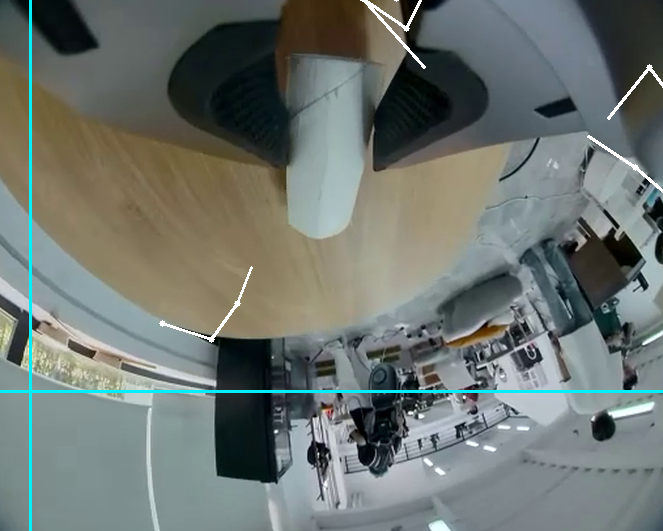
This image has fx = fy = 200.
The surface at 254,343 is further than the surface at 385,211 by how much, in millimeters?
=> Approximately 1070 millimetres
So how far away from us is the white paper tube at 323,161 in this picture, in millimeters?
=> Approximately 94 millimetres
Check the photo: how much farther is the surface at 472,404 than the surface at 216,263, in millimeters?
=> Approximately 3163 millimetres
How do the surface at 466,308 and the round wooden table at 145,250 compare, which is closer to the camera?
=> The round wooden table at 145,250
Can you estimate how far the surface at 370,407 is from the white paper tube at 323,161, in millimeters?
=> Approximately 2072 millimetres
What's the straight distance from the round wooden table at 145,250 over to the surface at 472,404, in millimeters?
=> Approximately 5601 millimetres
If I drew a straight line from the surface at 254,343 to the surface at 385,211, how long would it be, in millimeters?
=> Approximately 1345 millimetres
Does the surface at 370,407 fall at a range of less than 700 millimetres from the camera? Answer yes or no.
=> No
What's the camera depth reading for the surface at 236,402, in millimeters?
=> Approximately 1008 millimetres
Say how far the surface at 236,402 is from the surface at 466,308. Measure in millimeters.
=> Approximately 1892 millimetres
